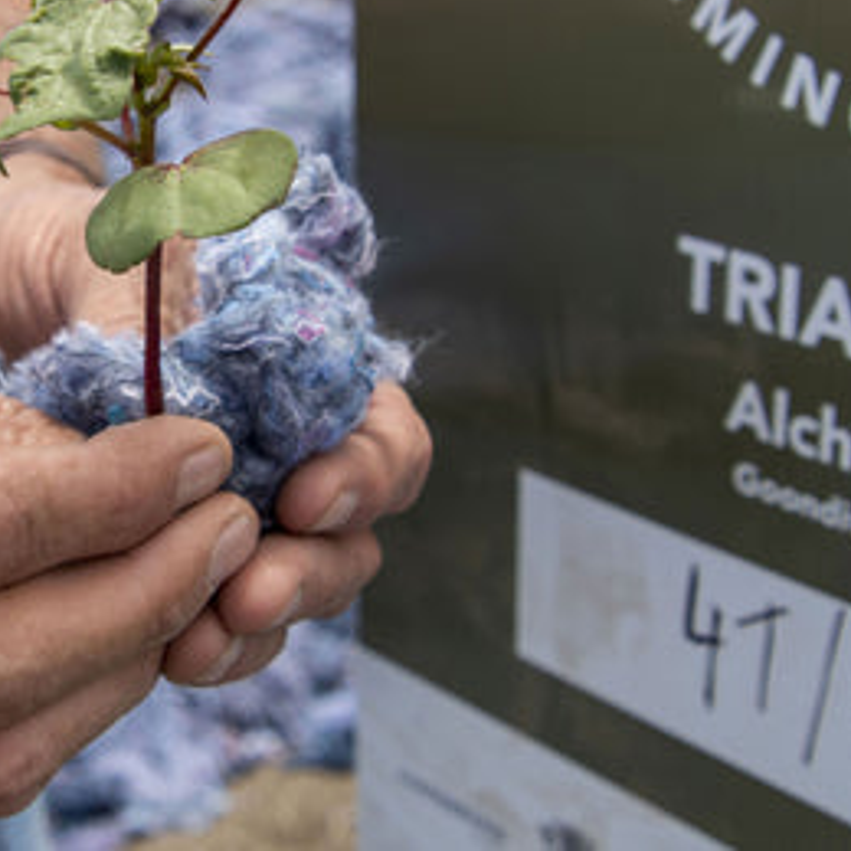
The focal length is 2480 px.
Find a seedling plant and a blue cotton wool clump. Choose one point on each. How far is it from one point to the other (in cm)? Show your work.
Seedling plant: at (155, 73), depth ≈ 62.4 cm
Blue cotton wool clump: at (243, 342), depth ≈ 70.6 cm
Gap in the image plane ≈ 7.3 cm
Depth gap = 70.6 - 62.4 = 8.2 cm
Straight-line distance = √(gap in the image plane² + depth gap²) = √(7.3² + 8.2²) = 11.0 cm
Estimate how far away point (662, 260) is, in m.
0.812
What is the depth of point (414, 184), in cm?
90.3
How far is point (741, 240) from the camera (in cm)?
78.4
